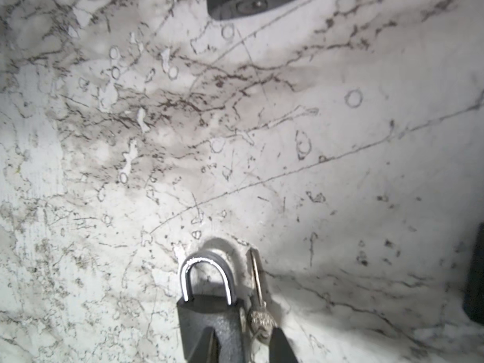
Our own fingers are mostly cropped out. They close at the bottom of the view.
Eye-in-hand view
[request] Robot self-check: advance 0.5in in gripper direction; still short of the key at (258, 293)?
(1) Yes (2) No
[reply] 1
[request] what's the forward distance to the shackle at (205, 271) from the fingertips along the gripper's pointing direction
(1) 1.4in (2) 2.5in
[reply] 1
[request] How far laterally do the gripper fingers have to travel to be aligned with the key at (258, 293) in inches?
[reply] Right 0.3in
